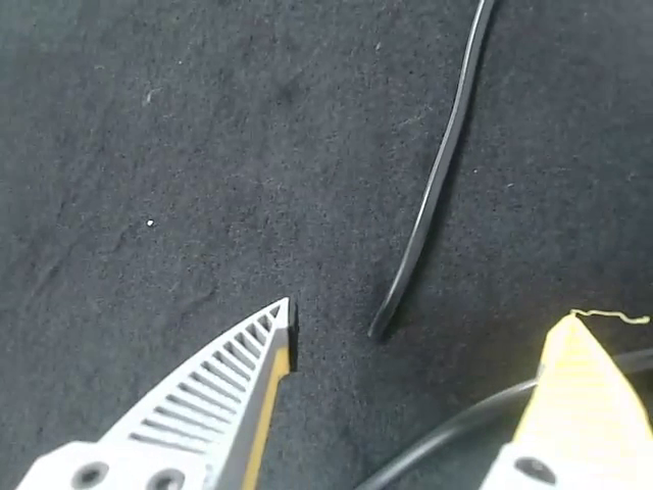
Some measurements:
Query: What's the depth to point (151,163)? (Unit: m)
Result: Approximately 0.180 m.
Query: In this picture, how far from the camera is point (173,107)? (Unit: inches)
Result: About 7.1 in.
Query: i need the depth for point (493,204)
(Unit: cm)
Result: Its depth is about 14.1 cm.
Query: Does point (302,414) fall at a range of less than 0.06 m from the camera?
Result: No.
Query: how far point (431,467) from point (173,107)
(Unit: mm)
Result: approx 154 mm
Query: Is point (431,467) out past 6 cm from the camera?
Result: Yes.
